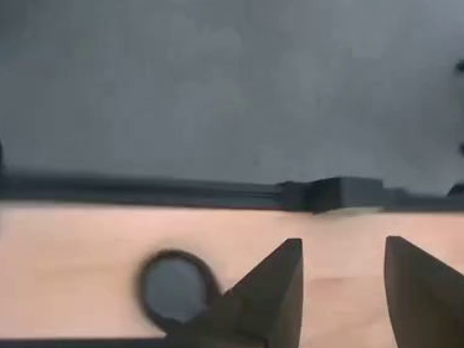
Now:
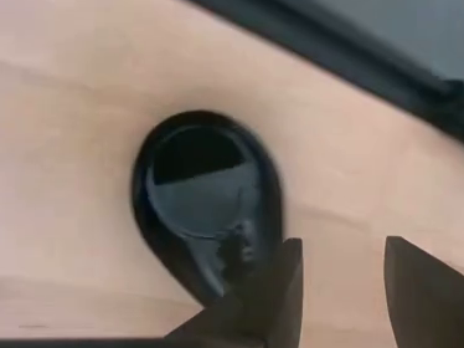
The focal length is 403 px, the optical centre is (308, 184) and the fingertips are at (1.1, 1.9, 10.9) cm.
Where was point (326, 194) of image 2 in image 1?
[239, 268]
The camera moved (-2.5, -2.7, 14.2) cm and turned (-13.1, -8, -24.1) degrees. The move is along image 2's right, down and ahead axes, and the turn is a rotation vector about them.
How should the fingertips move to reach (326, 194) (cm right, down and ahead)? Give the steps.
Match in image 1: (239, 268)
Lens distortion: small
With the camera's turn undone = (239, 268) rotated by (13.1, 8, 24.1) degrees = (287, 154)
Shift in y = 154 - 194 = -40 px
Pixels from centre = 154 - 184 = -30 px
Depth = (focal length * move down - pixels from centre * move ahead) / shift = (403 * (-2.7) - (-30) * 14.2) / (-40) = (-1088.1 - (-426)) / (-40) = -662.1 / (-40) = 16.6 cm
Right of the camera = (x - centre x) * depth / focal length = (326 - 308) * 16.6 / 403 = 0.7 cm
Down from the camera = (y - centre y) * depth / focal length = (194 - 184) * 16.6 / 403 = 0.4 cm
From the fingertips = (right, down, depth) - fingertips = (0.7, 0.4, 16.6) - (1.1, 1.9, 10.9) = (-0.4, -1.5, 5.7) cm
Between the fingers? no
